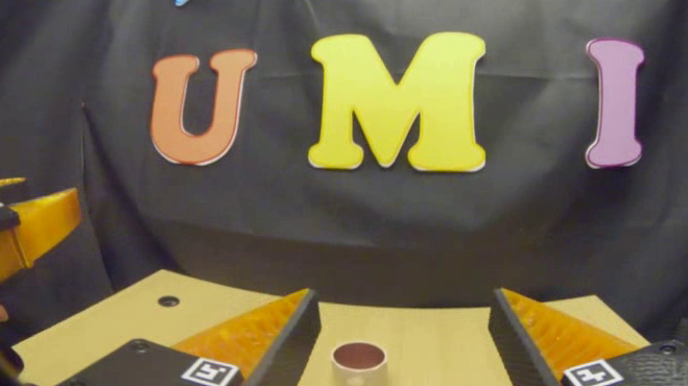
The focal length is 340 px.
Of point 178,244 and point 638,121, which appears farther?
point 178,244

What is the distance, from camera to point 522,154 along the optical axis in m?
0.55

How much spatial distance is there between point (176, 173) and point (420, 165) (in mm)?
560

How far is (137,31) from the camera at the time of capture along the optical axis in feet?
2.19

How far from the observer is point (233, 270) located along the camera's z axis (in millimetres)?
753

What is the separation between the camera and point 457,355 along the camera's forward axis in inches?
20.72

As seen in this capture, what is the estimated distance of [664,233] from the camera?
1.600 feet

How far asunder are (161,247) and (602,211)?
1.04 metres

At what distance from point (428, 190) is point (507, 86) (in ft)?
0.89

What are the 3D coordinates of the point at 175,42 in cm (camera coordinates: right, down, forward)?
(-44.2, -39.8, 68.3)

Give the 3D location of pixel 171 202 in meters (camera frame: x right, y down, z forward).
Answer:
(-0.426, 0.040, 0.751)

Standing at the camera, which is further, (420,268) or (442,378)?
(420,268)

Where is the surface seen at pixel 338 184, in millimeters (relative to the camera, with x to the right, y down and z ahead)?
(-11, -19, 654)

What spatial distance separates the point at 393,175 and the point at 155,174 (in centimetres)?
58.1

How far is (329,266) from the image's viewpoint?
689 mm

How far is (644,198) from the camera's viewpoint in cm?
49.1

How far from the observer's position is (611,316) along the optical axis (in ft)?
1.58

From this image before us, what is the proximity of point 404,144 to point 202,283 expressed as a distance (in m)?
0.67

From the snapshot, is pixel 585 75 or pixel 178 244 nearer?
pixel 585 75

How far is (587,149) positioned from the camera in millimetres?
510

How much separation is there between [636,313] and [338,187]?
80.4cm
